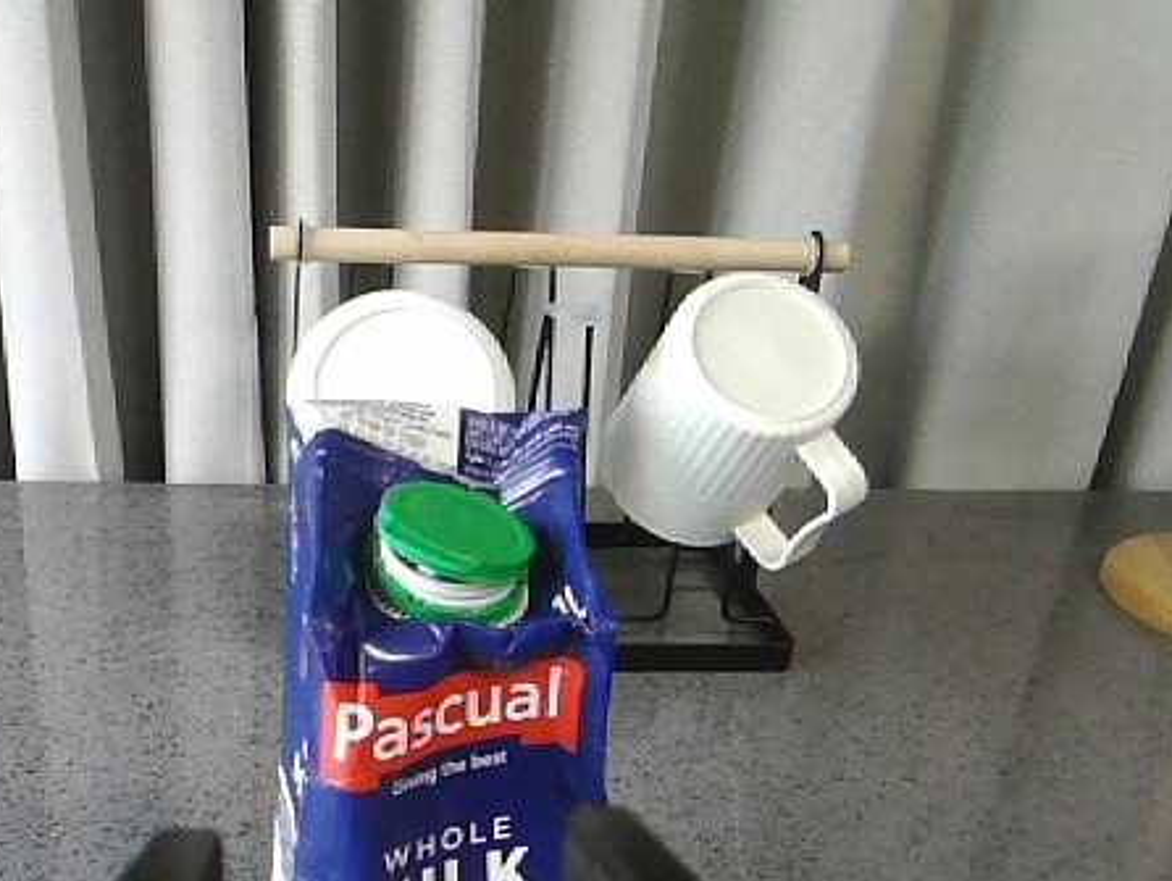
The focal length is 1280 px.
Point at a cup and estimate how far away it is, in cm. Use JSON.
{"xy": [742, 387], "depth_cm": 49.0}
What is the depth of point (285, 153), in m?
0.654
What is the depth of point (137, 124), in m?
0.670
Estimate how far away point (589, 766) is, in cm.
24.4
